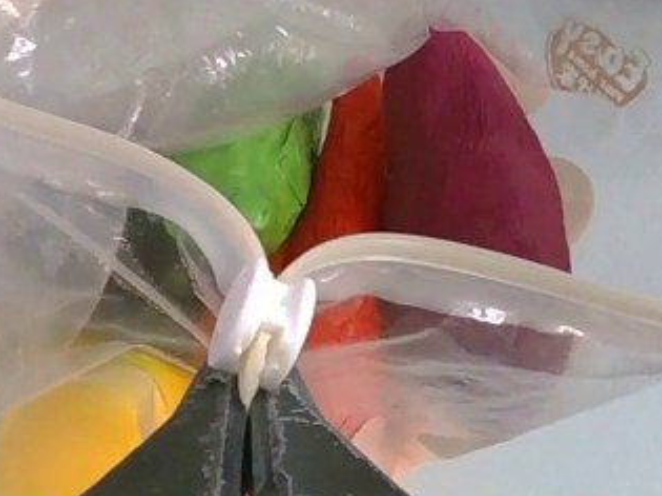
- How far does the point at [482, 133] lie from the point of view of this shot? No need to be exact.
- 0.21 m.
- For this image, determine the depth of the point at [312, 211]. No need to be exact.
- 0.23 m.
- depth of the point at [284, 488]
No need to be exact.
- 0.09 m.
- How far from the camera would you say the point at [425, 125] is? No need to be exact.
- 0.21 m.
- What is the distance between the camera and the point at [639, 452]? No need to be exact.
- 0.36 m.
